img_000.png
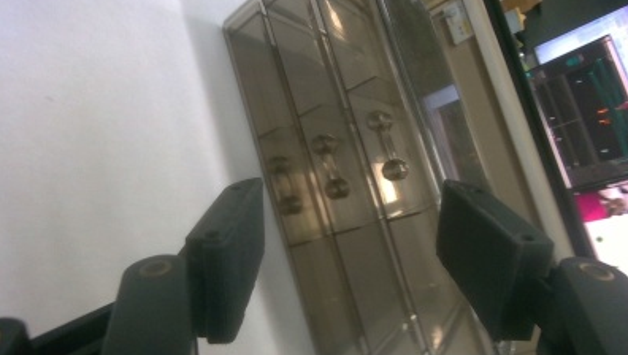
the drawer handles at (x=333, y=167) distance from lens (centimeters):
19
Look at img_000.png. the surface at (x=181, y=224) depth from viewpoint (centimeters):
17
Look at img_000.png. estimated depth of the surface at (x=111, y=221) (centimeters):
14
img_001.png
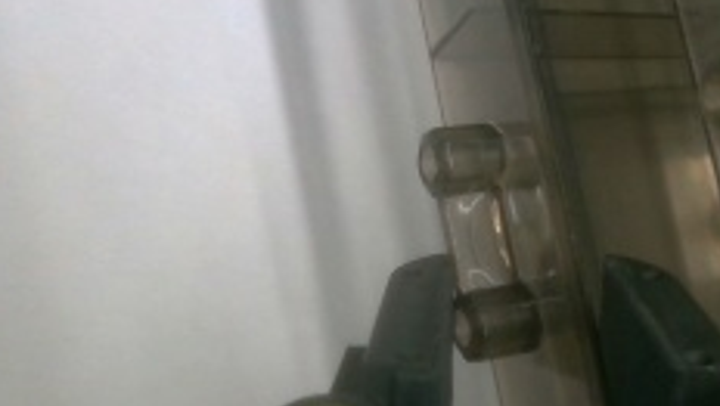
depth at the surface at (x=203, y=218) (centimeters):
15
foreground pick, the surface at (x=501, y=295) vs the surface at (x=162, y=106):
surface at (x=501, y=295)
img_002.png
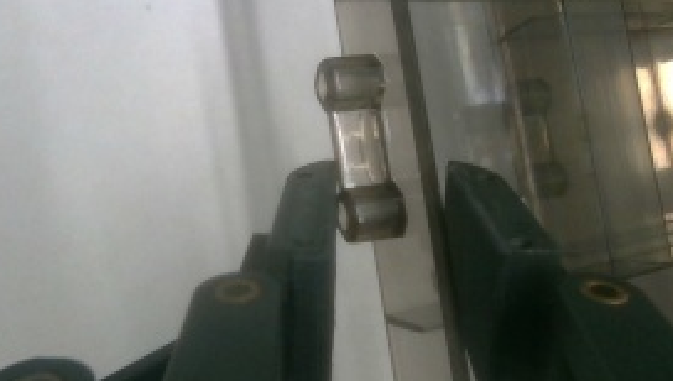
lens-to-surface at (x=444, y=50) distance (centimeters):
14
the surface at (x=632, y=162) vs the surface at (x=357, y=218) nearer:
surface at (x=357, y=218)
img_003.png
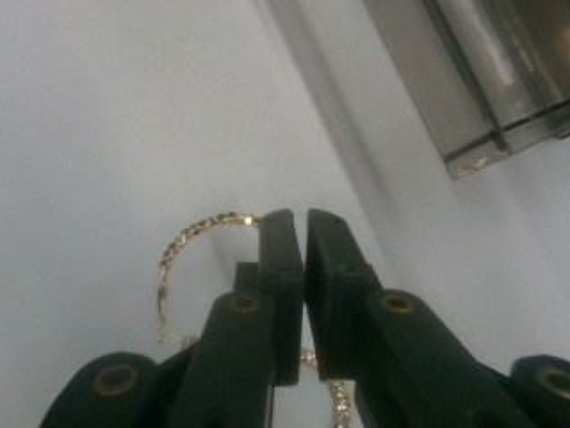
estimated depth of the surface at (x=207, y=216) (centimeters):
15
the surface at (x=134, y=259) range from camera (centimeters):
14
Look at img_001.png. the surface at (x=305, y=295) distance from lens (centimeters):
15
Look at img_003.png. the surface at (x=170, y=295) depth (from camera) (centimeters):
14
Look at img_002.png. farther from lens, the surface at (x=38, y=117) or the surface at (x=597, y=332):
surface at (x=38, y=117)
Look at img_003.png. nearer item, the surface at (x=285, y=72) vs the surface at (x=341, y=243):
surface at (x=341, y=243)
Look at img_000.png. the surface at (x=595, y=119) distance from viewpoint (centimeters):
156
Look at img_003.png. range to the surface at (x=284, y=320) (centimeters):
8
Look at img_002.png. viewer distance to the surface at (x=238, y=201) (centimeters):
15
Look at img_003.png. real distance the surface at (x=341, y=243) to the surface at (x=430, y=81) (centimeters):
12
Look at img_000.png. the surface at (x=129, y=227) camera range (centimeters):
15
